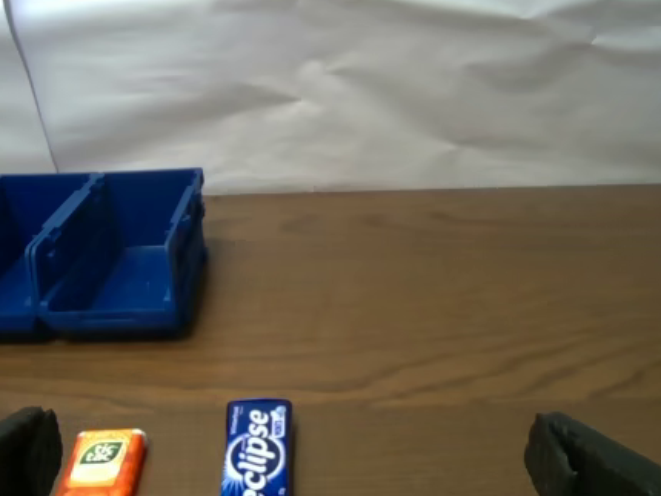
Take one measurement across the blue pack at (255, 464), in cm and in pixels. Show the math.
Actual span: about 3.4 cm
Opposite edges: (223, 464), (289, 464)
Apparent span = 289 - 223 = 66 px
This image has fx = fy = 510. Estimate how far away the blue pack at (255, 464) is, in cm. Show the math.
Depth = focal length * actual span / apparent span = 510 * 3.4 / 66 = 26.3 cm
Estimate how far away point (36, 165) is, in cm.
58.8
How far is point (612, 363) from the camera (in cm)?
34.8
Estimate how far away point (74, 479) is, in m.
0.261
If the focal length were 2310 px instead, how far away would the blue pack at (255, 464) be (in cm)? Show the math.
Depth = focal length * actual span / apparent span = 2310 * 3.4 / 66 = 119.0 cm
